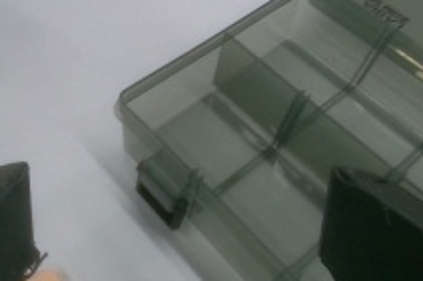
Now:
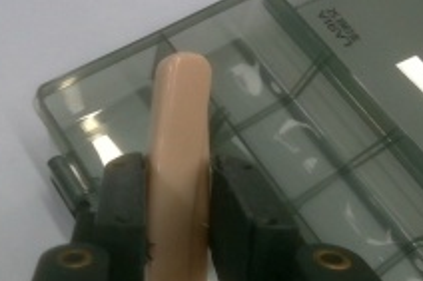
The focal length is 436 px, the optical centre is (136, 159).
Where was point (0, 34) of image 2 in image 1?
[59, 65]
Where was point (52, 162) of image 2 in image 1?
[143, 165]
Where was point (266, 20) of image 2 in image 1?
[314, 17]
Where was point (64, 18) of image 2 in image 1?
[117, 43]
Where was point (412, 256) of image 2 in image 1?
out of view
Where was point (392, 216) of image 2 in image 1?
out of view
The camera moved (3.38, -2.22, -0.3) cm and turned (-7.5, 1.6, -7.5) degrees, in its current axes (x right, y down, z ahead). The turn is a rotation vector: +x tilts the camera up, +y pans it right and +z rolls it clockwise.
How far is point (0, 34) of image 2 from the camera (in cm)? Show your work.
In image 1: (59, 65)
Lens distortion: small
With the camera's turn undone = (59, 65) rotated by (7.5, -1.6, 7.5) degrees = (60, -8)
Parallax in x = 60 - 0 = 60 px
Pixels from centre = 60 - 136 = -76 px
Depth = (focal length * move right - pixels from centre * move ahead) / parallax = (436 * 3.38 - (-76) * (-0.3)) / 60 = (1473.68 - 22.8) / 60 = 1450.88 / 60 = 24.2 cm
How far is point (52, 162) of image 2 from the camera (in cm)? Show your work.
In image 1: (143, 165)
Lens distortion: small
With the camera's turn undone = (143, 165) rotated by (7.5, -1.6, 7.5) degrees = (134, 108)
Parallax in x = 134 - 52 = 82 px
Pixels from centre = 134 - 136 = -2 px
Depth = (focal length * move right - pixels from centre * move ahead) / parallax = (436 * 3.38 - (-2) * (-0.3)) / 82 = (1473.68 - 0.6) / 82 = 1473.08 / 82 = 18.0 cm
